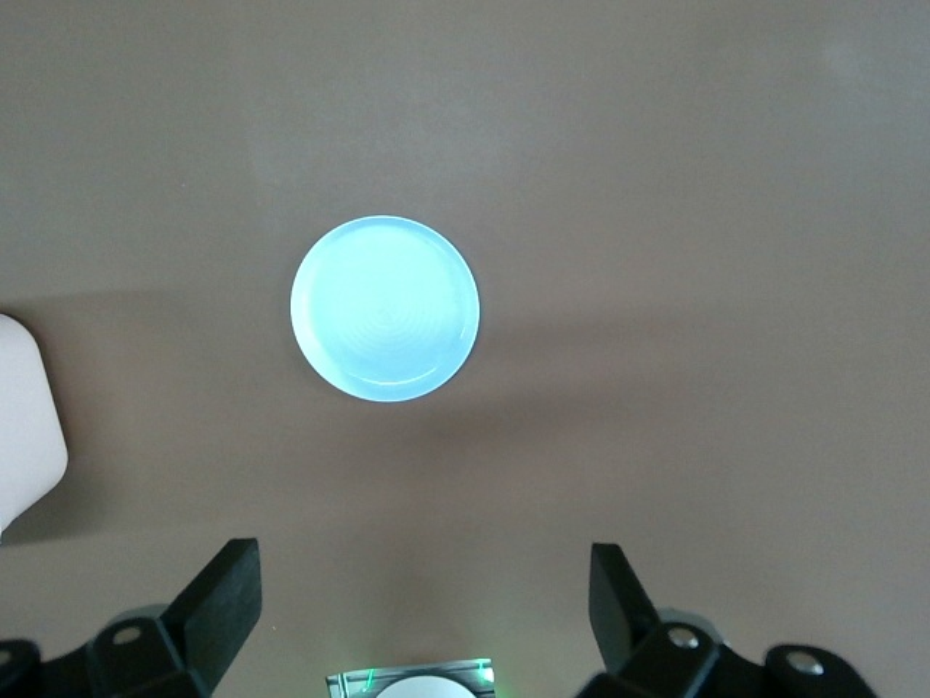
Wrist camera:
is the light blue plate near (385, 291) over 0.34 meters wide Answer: No.
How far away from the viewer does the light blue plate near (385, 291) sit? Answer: About 0.566 meters from the camera.
